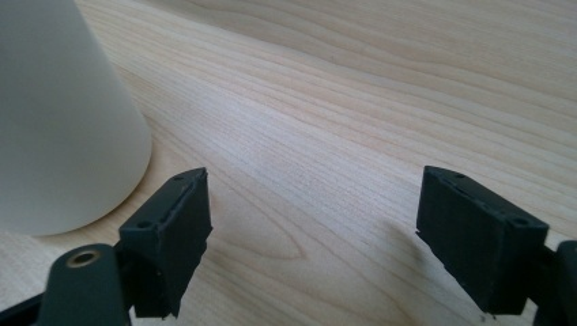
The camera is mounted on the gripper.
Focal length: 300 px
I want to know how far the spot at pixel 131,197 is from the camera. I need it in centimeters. 12 centimeters.
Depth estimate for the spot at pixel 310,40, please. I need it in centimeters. 17 centimeters.
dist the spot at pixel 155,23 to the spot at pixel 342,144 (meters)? 0.15 meters.
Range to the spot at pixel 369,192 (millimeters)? 119 millimeters.
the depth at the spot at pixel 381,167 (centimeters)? 12 centimeters.
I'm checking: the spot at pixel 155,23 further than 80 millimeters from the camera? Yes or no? Yes.
